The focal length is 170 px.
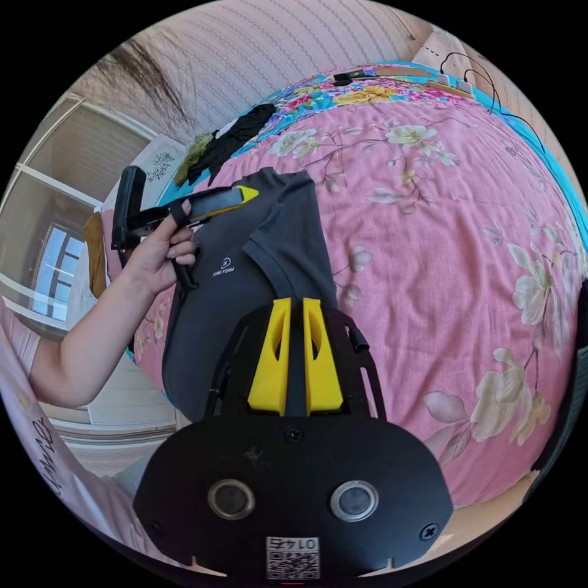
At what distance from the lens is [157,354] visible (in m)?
0.38

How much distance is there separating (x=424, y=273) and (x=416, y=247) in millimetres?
28

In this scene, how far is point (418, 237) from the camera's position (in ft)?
0.45

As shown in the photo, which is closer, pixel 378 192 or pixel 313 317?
pixel 313 317

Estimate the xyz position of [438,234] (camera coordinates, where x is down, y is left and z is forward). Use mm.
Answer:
(-65, -142, 127)

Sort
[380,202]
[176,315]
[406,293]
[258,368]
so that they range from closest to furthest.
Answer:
1. [258,368]
2. [406,293]
3. [380,202]
4. [176,315]

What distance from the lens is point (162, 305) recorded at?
1.302 ft

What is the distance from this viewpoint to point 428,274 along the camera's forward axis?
0.416 ft

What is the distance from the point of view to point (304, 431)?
0.04 meters

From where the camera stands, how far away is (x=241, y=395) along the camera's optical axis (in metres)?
0.06

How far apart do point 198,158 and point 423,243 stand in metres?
0.99

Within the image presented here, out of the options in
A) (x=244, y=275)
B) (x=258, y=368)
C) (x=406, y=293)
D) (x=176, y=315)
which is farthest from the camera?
(x=176, y=315)

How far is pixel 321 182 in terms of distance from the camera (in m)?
0.22

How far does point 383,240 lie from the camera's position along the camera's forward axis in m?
0.16

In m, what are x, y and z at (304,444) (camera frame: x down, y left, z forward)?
(0.044, -0.003, 0.041)

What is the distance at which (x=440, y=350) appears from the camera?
4.28 inches

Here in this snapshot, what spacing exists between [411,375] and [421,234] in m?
0.13

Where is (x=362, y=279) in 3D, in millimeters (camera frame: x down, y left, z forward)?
(-20, -65, 157)

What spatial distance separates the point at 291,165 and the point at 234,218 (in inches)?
5.70

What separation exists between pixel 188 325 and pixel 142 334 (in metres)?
0.41

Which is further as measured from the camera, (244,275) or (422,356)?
(244,275)

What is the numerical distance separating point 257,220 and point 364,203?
165 mm

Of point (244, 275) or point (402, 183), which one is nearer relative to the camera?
point (402, 183)
